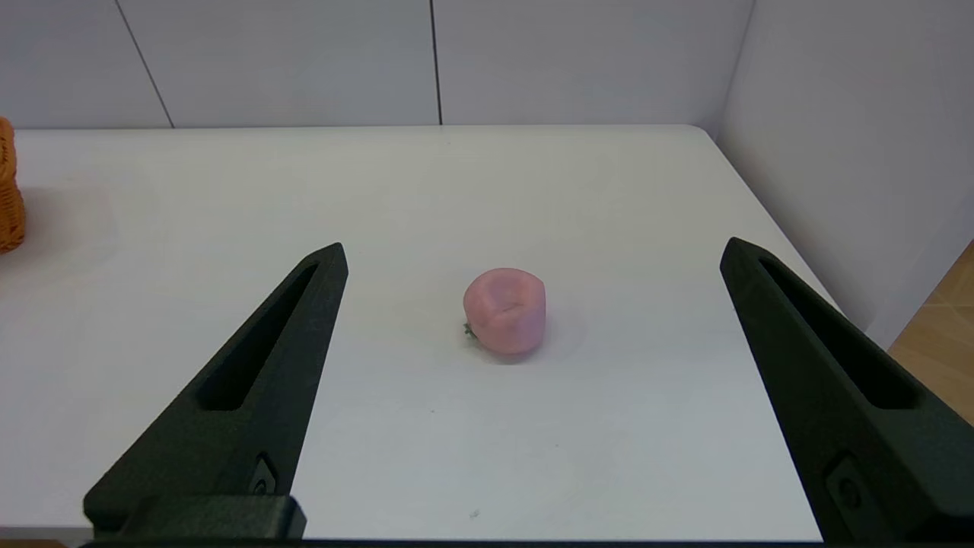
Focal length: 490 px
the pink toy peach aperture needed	57 mm
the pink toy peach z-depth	345 mm
